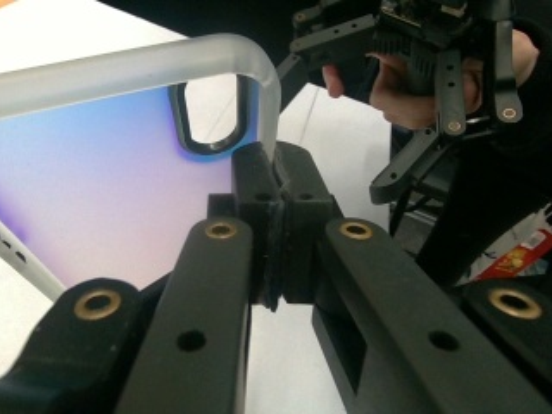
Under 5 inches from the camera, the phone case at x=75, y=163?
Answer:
yes
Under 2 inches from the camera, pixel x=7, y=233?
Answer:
no
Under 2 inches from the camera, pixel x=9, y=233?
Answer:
no
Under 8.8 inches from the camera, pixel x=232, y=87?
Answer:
no
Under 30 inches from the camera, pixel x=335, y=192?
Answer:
yes
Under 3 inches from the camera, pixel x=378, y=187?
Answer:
no
